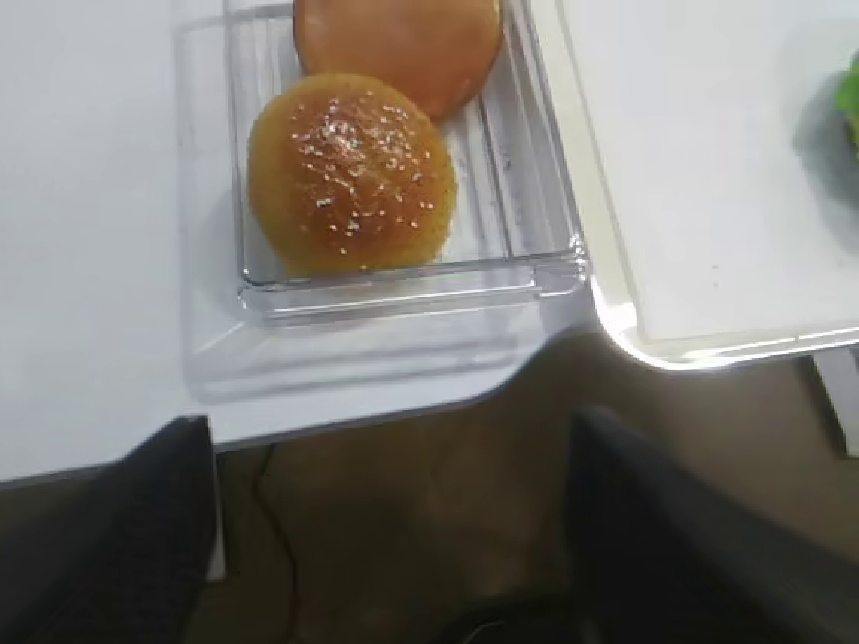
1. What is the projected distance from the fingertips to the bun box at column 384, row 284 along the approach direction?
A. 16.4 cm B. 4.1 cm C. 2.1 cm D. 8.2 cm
A
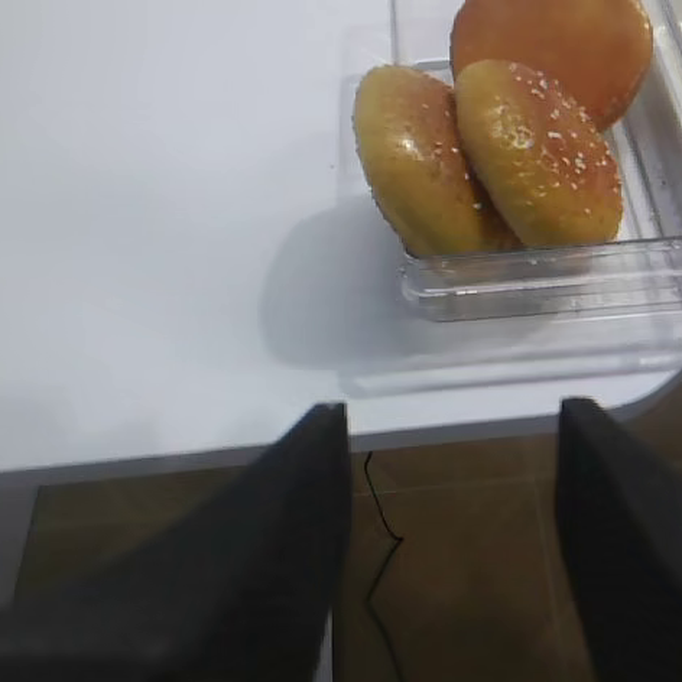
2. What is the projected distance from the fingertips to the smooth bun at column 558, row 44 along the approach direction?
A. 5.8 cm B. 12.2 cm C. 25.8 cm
C
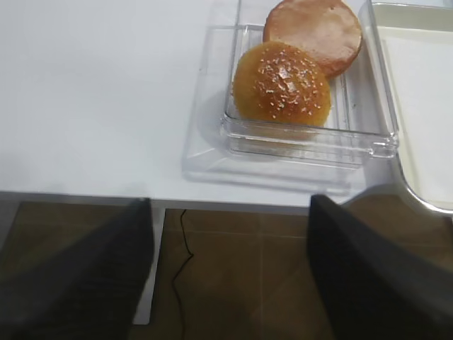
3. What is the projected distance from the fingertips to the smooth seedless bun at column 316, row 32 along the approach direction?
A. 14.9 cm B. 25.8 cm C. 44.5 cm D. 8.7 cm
B
